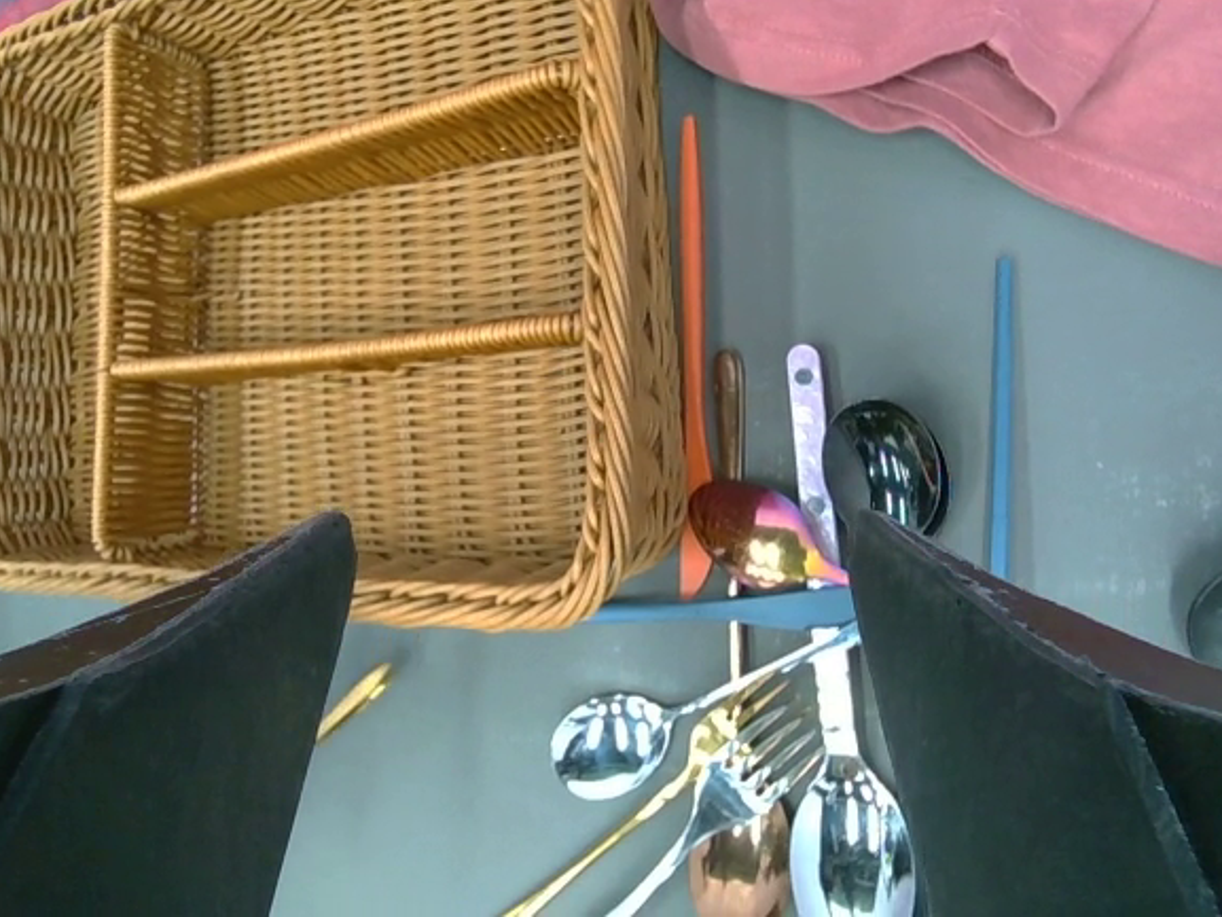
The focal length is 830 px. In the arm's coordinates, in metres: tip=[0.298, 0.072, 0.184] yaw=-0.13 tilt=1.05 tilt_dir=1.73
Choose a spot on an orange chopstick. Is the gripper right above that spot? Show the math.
Orange chopstick: at (693, 562)
Going straight down, the gripper lands at: (803, 517)
Gap right in the image ≈ -0.045 m
Gap up in the image ≈ -0.018 m
Image right, in the arm's axes = (cos(yaw), sin(yaw)) = (cos(-0.13), sin(-0.13)) = (0.992, -0.130)
Image up, in the arm's axes = (-sin(yaw), cos(yaw)) = (0.130, 0.992)
Move = gap right * image right + gap up * image up = -0.045 * (0.992, -0.130) + (-0.018) * (0.130, 0.992) = (-0.047, -0.012) m
New position = tip + move = (0.298, 0.072) + (-0.047, -0.012) = (0.251, 0.060) m
Length of the move = sqrt((-0.047)^2 + (-0.012)^2) = 0.049 m
Lined up (within 0.02 m)? 0.049 >= 0.02, so no
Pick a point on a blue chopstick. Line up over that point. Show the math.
Blue chopstick: at (998, 524)
Going straight down, the gripper lands at: (803, 517)
Gap right in the image ≈ 0.063 m
Gap up in the image ≈ -0.002 m
Image right, in the arm's axes = (cos(yaw), sin(yaw)) = (cos(-0.13), sin(-0.13)) = (0.992, -0.130)
Image up, in the arm's axes = (-sin(yaw), cos(yaw)) = (0.130, 0.992)
Move = gap right * image right + gap up * image up = 0.063 * (0.992, -0.130) + (-0.002) * (0.130, 0.992) = (0.062, -0.010) m
New position = tip + move = (0.298, 0.072) + (0.062, -0.010) = (0.360, 0.062) m
Length of the move = sqrt(0.062^2 + (-0.010)^2) = 0.063 m
Lined up already (within 0.02 m)? 0.063 >= 0.02, so no
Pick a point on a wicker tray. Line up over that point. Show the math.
Wicker tray: at (312, 206)
Going straight down, the gripper lands at: (803, 517)
Gap right in the image ≈ -0.238 m
Gap up in the image ≈ 0.148 m
Image right, in the arm's axes = (cos(yaw), sin(yaw)) = (cos(-0.13), sin(-0.13)) = (0.992, -0.130)
Image up, in the arm's axes = (-sin(yaw), cos(yaw)) = (0.130, 0.992)
Move = gap right * image right + gap up * image up = -0.238 * (0.992, -0.130) + 0.148 * (0.130, 0.992) = (-0.217, 0.178) m
New position = tip + move = (0.298, 0.072) + (-0.217, 0.178) = (0.081, 0.250) m
Length of the move = sqrt((-0.217)^2 + 0.178^2) = 0.281 m
Lined up already (within 0.02 m)? 0.281 >= 0.02, so no
